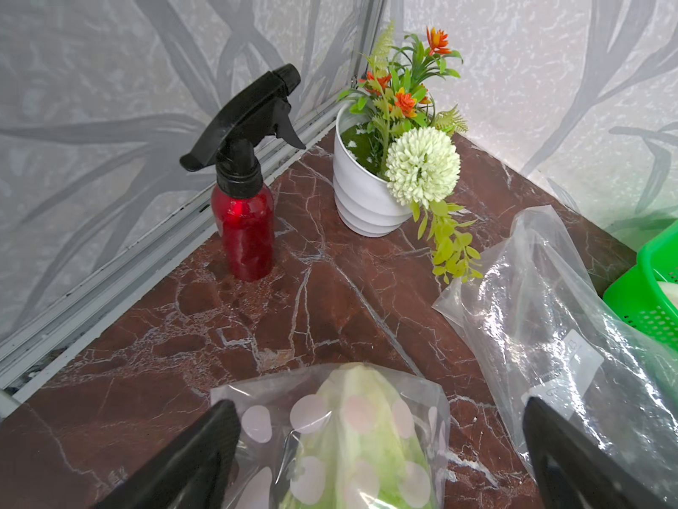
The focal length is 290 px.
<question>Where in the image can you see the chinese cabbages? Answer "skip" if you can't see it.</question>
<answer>x=359, y=423</answer>
